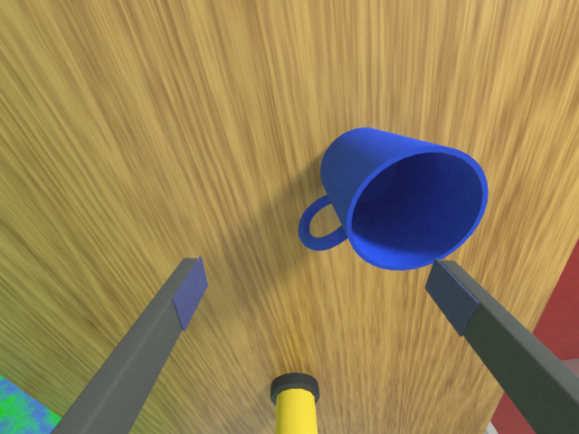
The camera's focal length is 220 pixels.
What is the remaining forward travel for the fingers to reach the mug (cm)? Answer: ~10.9 centimeters
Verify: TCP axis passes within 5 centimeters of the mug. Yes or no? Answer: no
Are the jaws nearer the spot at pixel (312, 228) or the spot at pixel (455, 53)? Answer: the spot at pixel (312, 228)
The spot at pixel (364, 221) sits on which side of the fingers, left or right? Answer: right
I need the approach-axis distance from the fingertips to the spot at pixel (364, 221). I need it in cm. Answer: ~9.6 centimeters
